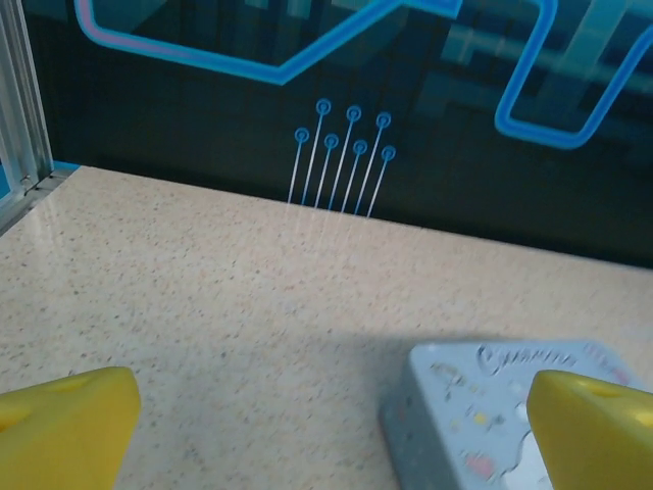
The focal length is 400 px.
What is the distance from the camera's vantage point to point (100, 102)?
0.461m

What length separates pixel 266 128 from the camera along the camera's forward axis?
0.482m

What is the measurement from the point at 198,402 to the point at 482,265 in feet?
1.220

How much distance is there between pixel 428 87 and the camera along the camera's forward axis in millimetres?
457

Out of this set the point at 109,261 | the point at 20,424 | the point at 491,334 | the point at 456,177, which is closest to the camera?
the point at 20,424

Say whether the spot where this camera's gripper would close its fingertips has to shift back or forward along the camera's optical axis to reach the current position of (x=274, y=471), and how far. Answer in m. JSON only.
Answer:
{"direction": "forward", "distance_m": 0.160}

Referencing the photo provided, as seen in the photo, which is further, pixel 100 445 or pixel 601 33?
pixel 601 33

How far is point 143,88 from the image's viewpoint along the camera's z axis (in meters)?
0.453

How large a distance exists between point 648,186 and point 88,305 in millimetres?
683

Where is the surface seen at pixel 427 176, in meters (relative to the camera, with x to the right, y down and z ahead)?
(0.132, -0.090, 0.522)

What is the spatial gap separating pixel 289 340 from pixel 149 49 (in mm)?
348

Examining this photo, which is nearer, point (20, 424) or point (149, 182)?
point (20, 424)

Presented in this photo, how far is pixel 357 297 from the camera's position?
403 mm

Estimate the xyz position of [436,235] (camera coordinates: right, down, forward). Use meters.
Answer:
(0.148, -0.012, 0.535)

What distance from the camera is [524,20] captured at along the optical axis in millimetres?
418

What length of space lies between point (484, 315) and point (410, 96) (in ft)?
0.859

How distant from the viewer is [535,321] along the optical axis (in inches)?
17.10

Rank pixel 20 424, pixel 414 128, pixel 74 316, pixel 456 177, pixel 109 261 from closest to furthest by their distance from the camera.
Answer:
pixel 20 424
pixel 74 316
pixel 109 261
pixel 414 128
pixel 456 177

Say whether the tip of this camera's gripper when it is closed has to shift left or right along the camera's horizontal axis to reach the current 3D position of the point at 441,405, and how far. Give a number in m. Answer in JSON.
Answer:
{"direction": "right", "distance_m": 0.066}

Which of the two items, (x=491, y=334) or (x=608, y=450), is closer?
(x=608, y=450)

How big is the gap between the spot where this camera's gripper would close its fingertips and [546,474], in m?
0.187

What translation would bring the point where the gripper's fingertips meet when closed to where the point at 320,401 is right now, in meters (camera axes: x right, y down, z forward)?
(-0.006, 0.085, 0.207)

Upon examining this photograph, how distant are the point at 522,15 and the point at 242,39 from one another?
29.9 centimetres

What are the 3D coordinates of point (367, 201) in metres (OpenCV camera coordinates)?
(0.056, -0.058, 0.542)

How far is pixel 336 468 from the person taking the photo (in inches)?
10.33

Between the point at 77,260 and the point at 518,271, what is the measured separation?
49.9 centimetres

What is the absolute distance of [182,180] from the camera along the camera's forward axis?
0.520 meters
